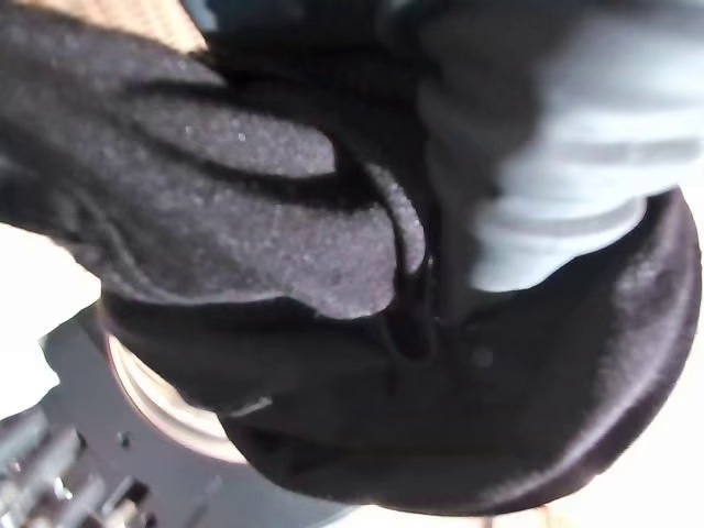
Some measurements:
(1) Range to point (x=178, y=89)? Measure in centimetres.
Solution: 6.3 cm
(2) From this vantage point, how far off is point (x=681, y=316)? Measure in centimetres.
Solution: 6.6 cm
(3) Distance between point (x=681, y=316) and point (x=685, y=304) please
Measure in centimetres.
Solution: 0.3 cm
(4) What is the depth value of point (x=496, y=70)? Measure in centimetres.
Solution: 5.5 cm
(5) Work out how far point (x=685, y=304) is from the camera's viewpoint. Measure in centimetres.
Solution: 6.7 cm
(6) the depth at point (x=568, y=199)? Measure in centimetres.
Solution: 5.9 cm
